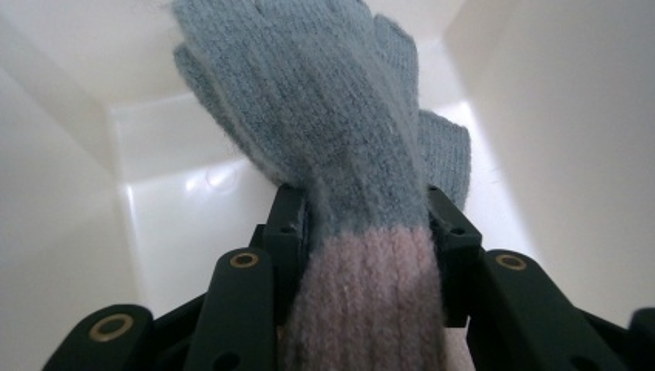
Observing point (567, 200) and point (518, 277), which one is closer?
point (518, 277)

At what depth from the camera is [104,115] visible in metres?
0.186

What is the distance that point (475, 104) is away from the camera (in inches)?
8.36

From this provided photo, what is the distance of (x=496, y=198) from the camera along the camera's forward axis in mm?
200

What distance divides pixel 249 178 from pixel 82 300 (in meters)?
0.094

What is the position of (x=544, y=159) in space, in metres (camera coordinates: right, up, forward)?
(0.117, 0.014, 0.179)

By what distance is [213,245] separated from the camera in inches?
6.99

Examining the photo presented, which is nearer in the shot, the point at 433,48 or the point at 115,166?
the point at 115,166

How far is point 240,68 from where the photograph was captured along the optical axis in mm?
93

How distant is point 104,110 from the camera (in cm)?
18.6

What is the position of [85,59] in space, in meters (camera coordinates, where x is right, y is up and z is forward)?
(-0.120, 0.063, 0.165)

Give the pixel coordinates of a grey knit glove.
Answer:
(325, 130)

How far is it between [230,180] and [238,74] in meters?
0.101

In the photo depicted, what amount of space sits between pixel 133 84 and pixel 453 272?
7.39 inches

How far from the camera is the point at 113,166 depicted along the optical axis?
0.181 meters

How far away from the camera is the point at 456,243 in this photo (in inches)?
2.92

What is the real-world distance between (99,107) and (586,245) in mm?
268

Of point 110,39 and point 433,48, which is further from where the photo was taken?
point 433,48
